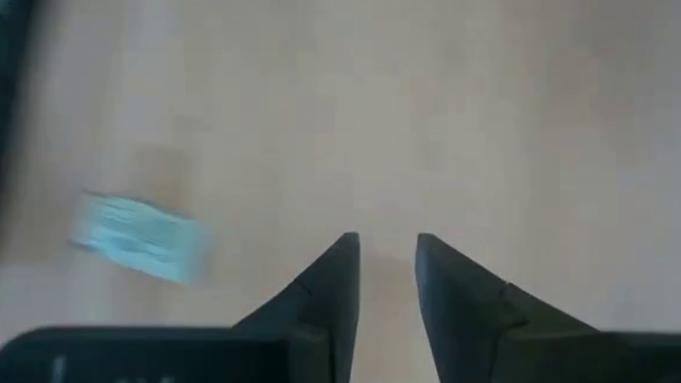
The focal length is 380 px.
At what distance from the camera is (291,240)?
20.2 centimetres

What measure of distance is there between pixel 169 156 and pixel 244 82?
0.056 metres

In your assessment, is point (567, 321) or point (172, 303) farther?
point (172, 303)

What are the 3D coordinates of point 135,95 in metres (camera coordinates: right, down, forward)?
(-0.109, -0.051, 0.206)

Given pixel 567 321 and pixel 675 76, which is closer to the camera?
pixel 567 321

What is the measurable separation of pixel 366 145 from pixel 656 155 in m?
0.168

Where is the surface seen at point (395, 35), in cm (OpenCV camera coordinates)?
(3.1, -8.7, 21.3)

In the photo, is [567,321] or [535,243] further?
[535,243]

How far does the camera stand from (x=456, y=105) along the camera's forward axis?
0.211 meters

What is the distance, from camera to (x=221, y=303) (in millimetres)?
198

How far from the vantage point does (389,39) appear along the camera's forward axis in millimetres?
213

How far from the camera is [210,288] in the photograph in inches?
7.81

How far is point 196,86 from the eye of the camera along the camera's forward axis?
207 millimetres

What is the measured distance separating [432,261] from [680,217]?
0.208 metres

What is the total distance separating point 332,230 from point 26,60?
18.5 centimetres

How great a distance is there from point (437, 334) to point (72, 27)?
238mm

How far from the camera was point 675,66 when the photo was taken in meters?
0.216

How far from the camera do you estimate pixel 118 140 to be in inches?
8.01

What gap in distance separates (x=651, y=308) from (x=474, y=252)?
0.105 metres

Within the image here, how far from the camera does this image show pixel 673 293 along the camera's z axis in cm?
20.5

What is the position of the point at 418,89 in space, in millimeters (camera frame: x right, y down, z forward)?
(44, -56, 211)
